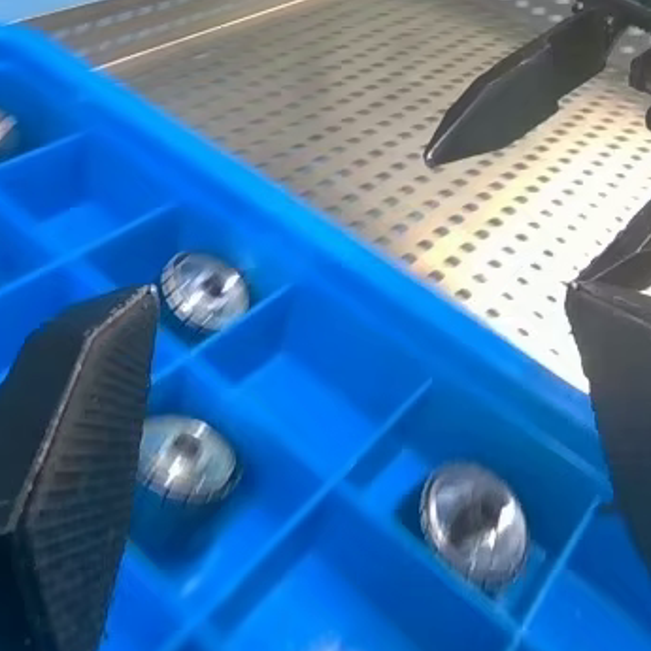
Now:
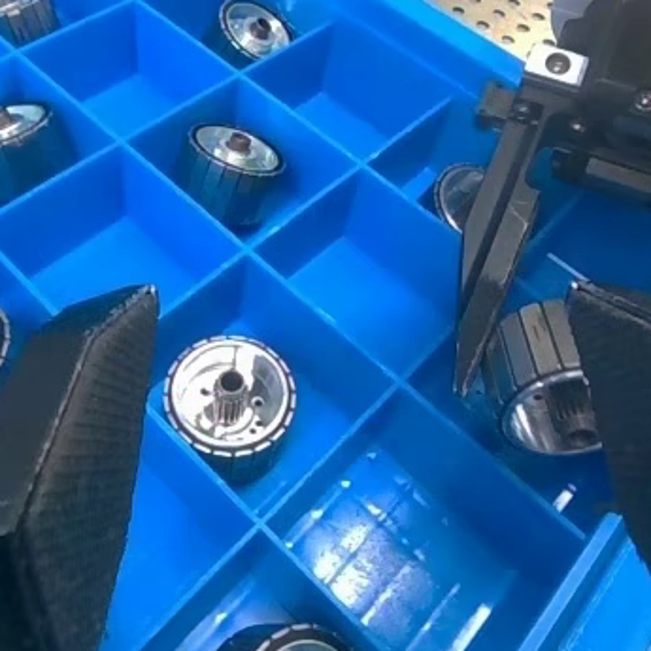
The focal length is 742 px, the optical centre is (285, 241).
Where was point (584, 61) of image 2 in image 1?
hidden
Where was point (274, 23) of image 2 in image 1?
[230, 278]
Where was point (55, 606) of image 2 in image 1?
on the gripper
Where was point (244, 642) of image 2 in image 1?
out of view
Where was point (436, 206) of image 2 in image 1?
[423, 526]
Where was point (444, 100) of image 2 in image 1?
[427, 384]
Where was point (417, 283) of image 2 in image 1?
[408, 626]
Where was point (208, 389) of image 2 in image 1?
out of view
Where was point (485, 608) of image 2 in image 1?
out of view
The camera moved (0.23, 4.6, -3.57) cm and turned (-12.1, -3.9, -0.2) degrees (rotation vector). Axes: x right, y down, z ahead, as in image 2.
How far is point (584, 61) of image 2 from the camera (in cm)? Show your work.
Match in image 1: hidden, so can't triangulate
Depth ≈ 18.0 cm
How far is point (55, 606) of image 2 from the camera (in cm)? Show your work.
Match in image 1: it moves with the camera, so can't triangulate
Depth ≈ 6.4 cm
